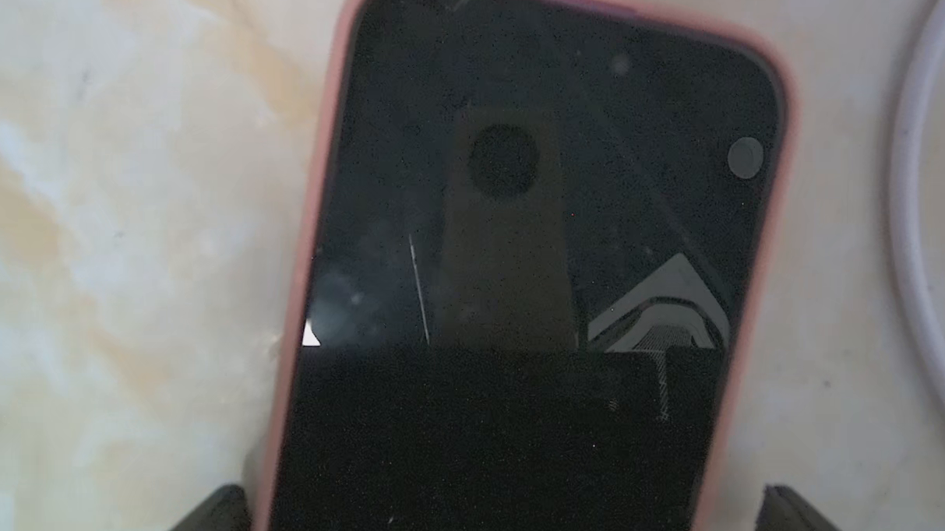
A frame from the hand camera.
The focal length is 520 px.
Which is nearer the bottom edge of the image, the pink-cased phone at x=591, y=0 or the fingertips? the fingertips
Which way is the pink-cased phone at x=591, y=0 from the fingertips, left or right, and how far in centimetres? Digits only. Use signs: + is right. 1.3
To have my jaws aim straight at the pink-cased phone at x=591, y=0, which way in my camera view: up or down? up
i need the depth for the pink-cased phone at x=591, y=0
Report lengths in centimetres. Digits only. 8.7
